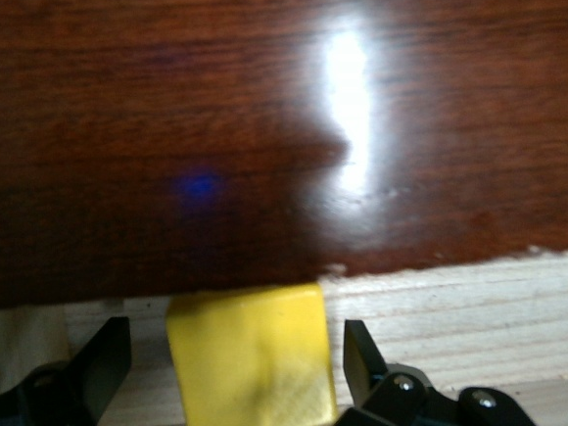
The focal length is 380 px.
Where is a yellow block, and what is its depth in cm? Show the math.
Location: (251, 356)
Endpoints: (176, 366), (329, 353)
Span in the image = √((329 − 176)² + (366 − 353)²) = 154 px
Actual span ≈ 4.9 cm
Distance from the camera = focal length × actual span / span in the image = 380 × 4.9 / 154 = 12.1 cm
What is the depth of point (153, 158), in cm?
7.1
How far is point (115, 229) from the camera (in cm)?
7.1
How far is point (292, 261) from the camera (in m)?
0.075
